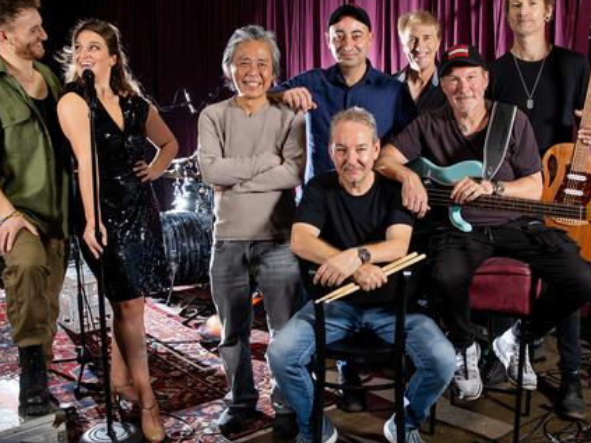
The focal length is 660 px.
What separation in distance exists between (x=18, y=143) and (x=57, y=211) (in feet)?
0.98

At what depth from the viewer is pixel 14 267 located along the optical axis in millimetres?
2522

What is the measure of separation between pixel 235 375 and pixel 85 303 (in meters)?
1.91

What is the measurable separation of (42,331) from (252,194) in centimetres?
99

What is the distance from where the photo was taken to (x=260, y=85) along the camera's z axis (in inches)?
109

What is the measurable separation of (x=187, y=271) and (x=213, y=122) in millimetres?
2646

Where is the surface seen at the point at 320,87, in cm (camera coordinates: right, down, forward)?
(12, -62, 307)

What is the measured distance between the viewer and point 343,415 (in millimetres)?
3087

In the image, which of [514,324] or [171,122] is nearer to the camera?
[514,324]

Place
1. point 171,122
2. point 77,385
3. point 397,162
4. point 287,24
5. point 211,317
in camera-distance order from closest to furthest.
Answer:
1. point 397,162
2. point 77,385
3. point 211,317
4. point 287,24
5. point 171,122

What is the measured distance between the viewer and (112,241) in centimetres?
264

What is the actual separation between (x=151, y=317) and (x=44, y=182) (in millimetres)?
2346

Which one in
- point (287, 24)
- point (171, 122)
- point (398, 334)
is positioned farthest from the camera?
point (171, 122)

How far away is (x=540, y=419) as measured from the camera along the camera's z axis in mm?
3003

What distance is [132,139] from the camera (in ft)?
8.86

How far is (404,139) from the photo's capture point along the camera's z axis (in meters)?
2.91

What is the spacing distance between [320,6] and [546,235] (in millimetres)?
3516

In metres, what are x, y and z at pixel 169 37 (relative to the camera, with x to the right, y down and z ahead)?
(-1.46, -2.14, 7.77)

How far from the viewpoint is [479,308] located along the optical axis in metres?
2.80

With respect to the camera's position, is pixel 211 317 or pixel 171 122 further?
pixel 171 122

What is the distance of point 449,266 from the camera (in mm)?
2789

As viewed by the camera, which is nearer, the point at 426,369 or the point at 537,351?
the point at 426,369

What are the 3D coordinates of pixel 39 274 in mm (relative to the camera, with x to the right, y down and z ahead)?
(-972, 202, 2561)
